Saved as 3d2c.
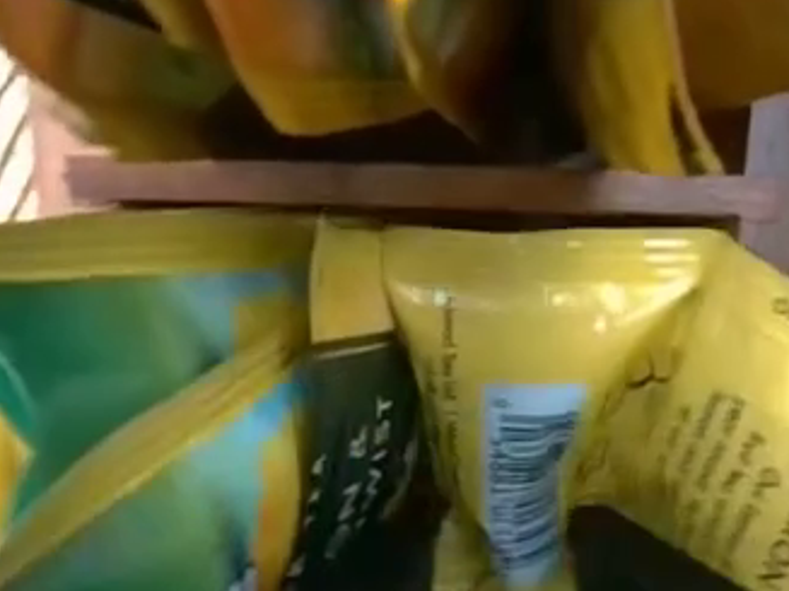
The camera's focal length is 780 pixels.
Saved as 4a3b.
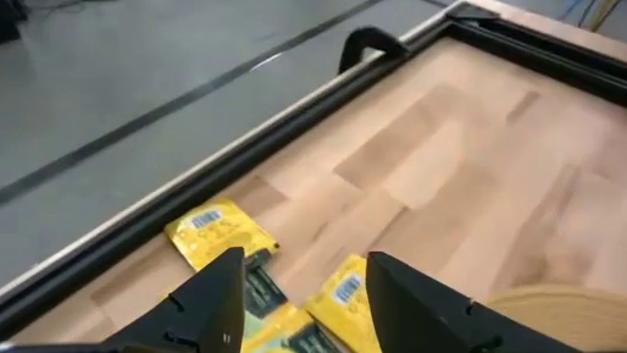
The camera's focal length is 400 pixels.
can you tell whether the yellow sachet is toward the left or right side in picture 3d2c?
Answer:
Right.
